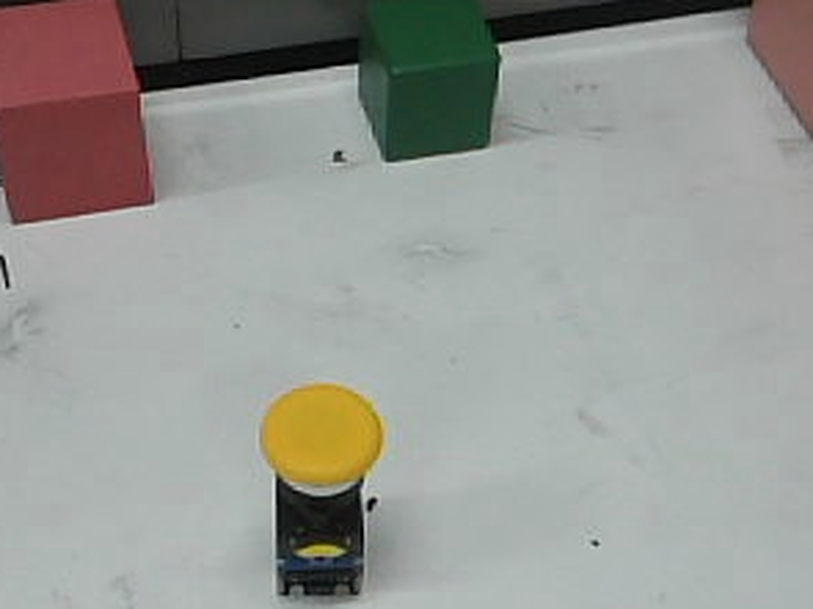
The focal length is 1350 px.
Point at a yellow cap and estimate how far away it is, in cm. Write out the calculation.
Location: (321, 436)
Opposite edges: (263, 434), (381, 434)
Span in the image = 381 - 263 = 118 px
Actual span ≈ 3.6 cm
Depth = focal length · actual span / span in the image = 1350 · 3.6 / 118 = 41.2 cm
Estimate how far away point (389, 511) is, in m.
0.482
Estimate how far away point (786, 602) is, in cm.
46.8
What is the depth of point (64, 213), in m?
0.556
